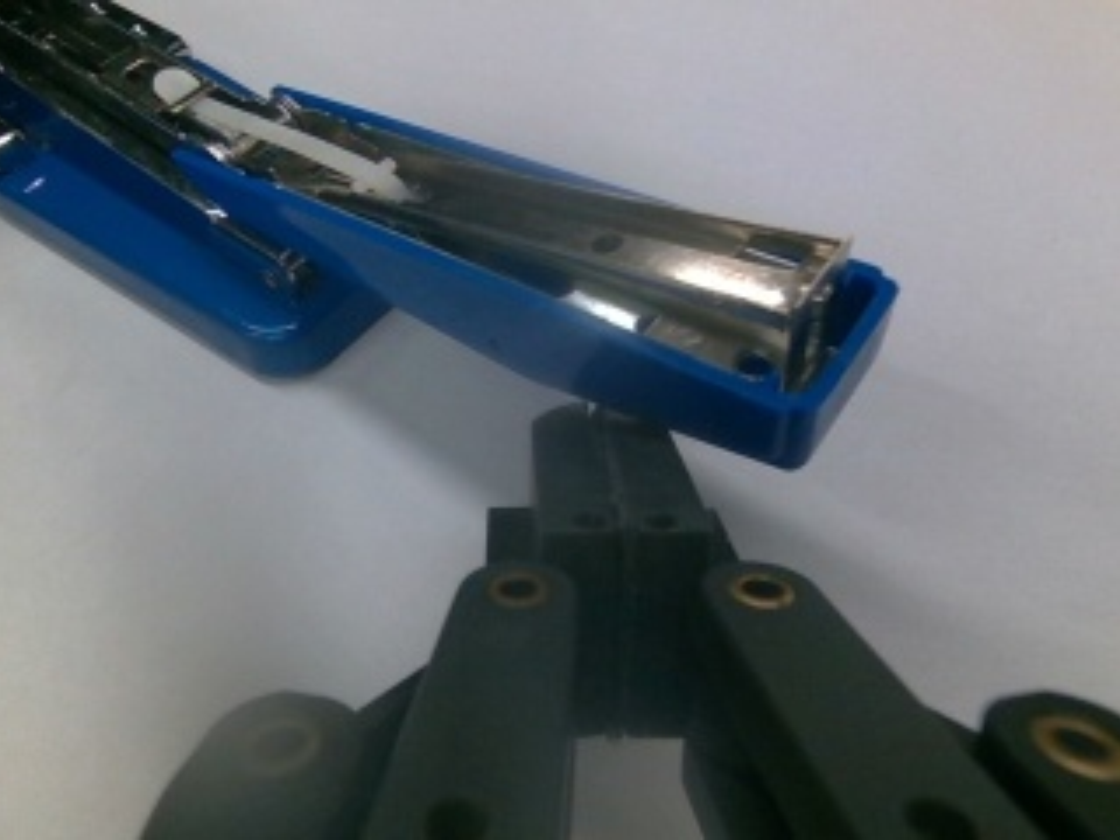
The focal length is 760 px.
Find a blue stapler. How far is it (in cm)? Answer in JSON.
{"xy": [274, 211], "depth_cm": 12.2}
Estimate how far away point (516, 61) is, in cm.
19.7
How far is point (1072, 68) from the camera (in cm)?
19.1
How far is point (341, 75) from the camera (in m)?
0.196
